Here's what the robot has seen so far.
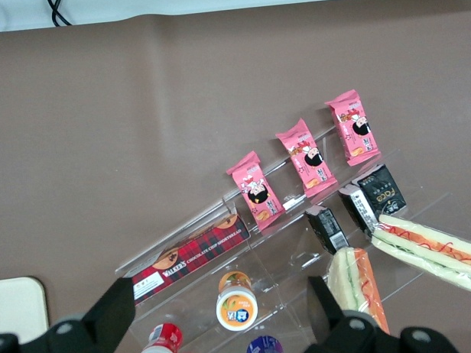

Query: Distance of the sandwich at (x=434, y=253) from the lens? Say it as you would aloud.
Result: Thirty-five centimetres.
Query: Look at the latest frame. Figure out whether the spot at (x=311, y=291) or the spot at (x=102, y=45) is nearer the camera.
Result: The spot at (x=311, y=291).
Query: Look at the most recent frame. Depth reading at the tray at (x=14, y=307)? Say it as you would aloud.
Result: Fifty-four centimetres.
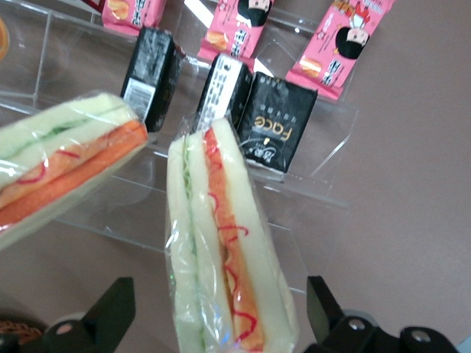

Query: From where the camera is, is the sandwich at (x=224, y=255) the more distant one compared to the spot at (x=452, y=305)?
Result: No.
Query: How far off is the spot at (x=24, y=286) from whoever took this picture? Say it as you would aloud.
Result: Forty centimetres.
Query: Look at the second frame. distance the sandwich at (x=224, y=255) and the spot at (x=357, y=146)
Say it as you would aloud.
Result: Twenty-seven centimetres.
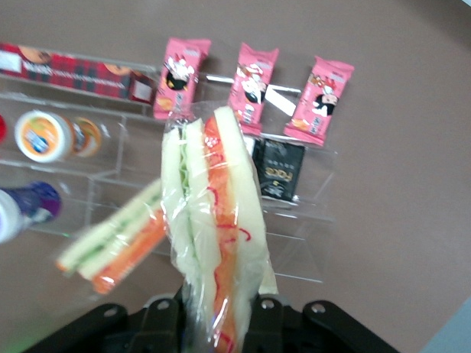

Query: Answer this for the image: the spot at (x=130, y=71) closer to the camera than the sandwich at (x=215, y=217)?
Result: No.
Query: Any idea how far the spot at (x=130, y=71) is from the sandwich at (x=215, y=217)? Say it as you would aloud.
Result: Thirty-one centimetres.
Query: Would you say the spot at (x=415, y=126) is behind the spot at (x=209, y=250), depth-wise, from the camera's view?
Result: Yes.
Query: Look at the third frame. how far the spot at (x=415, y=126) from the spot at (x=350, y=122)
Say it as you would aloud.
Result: Ten centimetres.
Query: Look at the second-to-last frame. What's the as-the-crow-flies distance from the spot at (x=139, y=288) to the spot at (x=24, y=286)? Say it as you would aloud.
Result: Sixteen centimetres.
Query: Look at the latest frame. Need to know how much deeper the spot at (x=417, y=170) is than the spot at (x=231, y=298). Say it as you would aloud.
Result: Thirty-five centimetres.
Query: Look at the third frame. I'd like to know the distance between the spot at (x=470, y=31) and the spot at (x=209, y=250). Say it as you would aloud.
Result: Fifty-four centimetres.
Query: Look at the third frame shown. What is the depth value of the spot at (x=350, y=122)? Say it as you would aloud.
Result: Forty-six centimetres.
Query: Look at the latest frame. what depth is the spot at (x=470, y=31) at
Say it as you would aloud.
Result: Forty-four centimetres.
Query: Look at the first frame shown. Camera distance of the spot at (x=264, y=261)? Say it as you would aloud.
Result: Fifty-five centimetres.
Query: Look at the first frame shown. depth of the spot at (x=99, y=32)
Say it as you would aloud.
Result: Fifty-five centimetres.
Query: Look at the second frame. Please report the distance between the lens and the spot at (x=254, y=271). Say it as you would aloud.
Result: Fourteen centimetres.
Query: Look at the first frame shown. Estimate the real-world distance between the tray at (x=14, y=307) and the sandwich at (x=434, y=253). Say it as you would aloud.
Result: Sixty-nine centimetres.
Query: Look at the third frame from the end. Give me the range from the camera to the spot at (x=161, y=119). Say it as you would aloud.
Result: Fifty-five centimetres.
